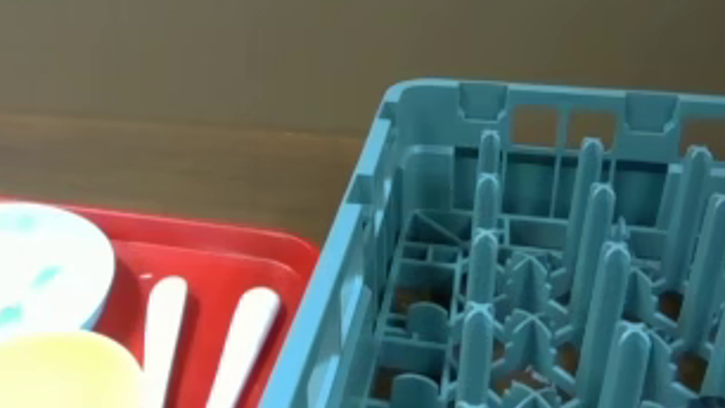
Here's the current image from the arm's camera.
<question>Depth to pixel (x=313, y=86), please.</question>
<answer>63.1 centimetres</answer>
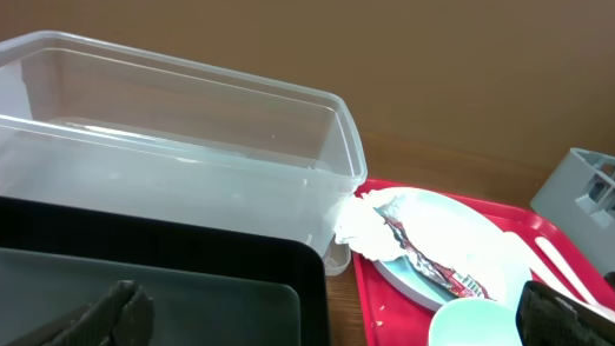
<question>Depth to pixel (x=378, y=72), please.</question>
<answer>59.2 centimetres</answer>
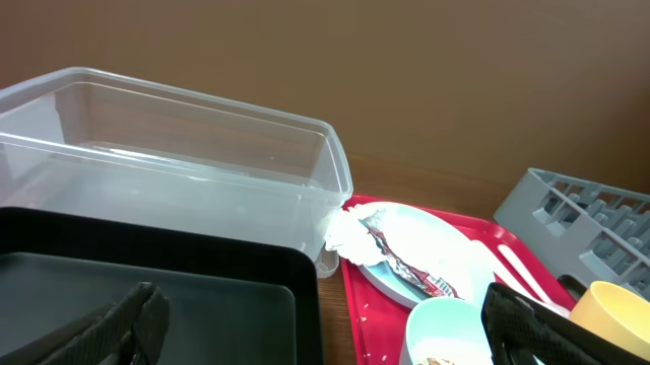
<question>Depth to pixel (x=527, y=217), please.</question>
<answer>50.8 centimetres</answer>
